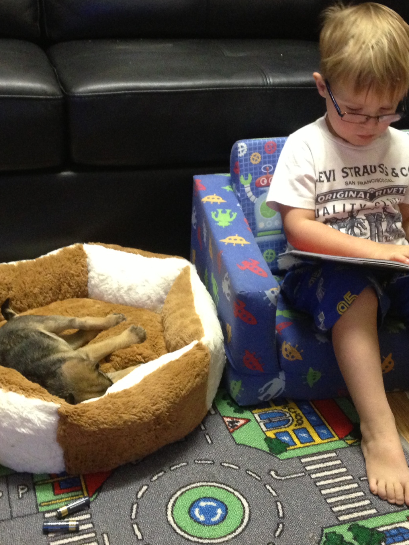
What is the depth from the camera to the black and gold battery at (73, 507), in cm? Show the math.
Edges: (56, 514), (90, 500)
True size across the line of sight ≈ 6.2 cm
Size in pixels = sqrt((90 - 56)^2 + (514 - 500)^2) = 37 px
Focal length ≈ 660 px
Distance = focal length * true size / size in pixels = 660 * 6.2 / 37 = 110.6 cm
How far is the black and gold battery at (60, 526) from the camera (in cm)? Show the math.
Edges: (42, 527), (79, 525)
True size across the line of sight ≈ 6.1 cm
Size in pixels = sqrt((79 - 42)^2 + (527 - 525)^2) = 37 px
Distance = focal length * true size / size in pixels = 660 * 6.1 / 37 = 108.8 cm
